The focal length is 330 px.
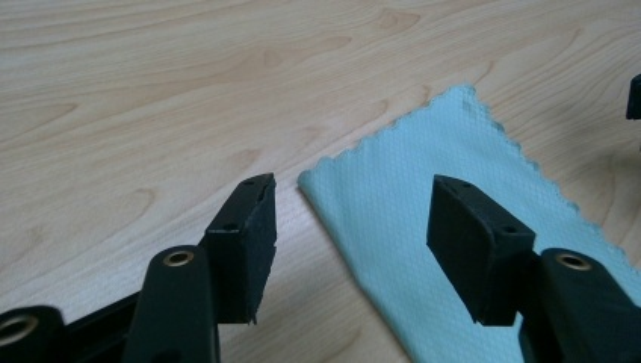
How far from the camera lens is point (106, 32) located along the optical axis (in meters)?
0.189

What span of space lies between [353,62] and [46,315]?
0.194m

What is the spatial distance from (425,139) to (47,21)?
0.223 m

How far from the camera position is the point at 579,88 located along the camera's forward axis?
0.231m

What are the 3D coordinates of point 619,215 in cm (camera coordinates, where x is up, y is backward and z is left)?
(-1.8, -17.8, -16.3)

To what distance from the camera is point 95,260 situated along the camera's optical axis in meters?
0.126

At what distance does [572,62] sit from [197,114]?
10.70 inches

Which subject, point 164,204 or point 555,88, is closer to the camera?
point 164,204

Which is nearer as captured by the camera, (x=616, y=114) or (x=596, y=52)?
(x=616, y=114)

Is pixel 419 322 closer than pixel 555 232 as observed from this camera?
Yes

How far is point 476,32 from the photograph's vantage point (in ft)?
0.813

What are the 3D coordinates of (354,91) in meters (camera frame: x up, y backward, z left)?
(0.054, -0.195, -0.020)

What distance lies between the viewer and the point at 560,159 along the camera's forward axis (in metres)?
0.193

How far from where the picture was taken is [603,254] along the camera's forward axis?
0.529ft

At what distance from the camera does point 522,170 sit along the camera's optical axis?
179mm

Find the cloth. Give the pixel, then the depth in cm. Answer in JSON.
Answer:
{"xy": [401, 197], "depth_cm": 16.2}

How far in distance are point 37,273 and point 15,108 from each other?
86mm

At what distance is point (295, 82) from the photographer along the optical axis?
0.192m
